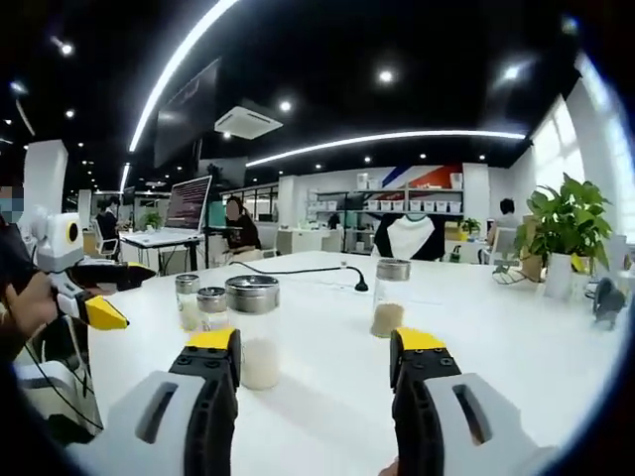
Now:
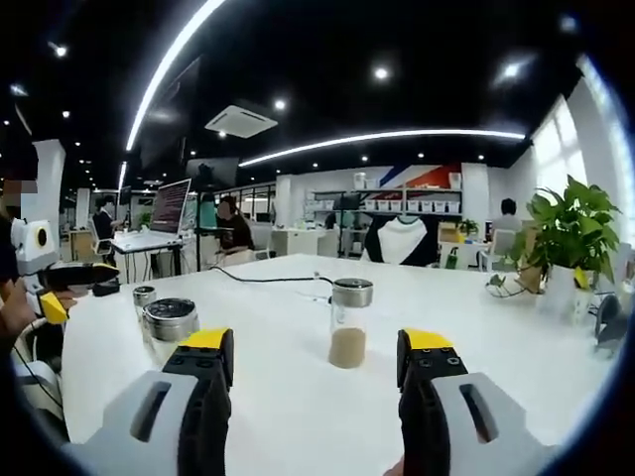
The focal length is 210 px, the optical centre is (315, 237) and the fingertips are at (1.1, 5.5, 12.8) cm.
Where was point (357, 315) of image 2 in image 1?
[394, 293]
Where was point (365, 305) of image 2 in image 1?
[405, 279]
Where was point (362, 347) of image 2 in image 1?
[398, 323]
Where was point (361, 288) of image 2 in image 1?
[404, 264]
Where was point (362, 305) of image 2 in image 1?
[403, 279]
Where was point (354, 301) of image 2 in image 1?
[396, 275]
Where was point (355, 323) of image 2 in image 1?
[393, 300]
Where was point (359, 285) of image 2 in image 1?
[401, 262]
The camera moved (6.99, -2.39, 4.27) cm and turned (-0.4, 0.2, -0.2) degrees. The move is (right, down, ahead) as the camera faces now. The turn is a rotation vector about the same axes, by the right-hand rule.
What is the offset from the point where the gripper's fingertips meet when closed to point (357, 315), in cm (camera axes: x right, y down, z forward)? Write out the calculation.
Same point in image 1: (394, 293)
Lens distortion: too large to triangulate
Depth ≈ 24.8 cm
Right of the camera ≈ 5.3 cm
Down from the camera ≈ 9.9 cm
Offset = (right, down, depth) − fingertips = (5.3, 9.9, 24.8) − (1.1, 5.5, 12.8) = (4.2, 4.4, 12.0) cm
Would closing now pinch that exact spot? no
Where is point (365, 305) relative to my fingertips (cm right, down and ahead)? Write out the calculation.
Same point in image 1: (405, 279)
Lens distortion: too large to triangulate
Depth ≈ 25.0 cm
Right of the camera ≈ 6.3 cm
Down from the camera ≈ 8.6 cm
Offset = (right, down, depth) − fingertips = (6.3, 8.6, 25.0) − (1.1, 5.5, 12.8) = (5.2, 3.1, 12.2) cm
Would closing now pinch that exact spot? no
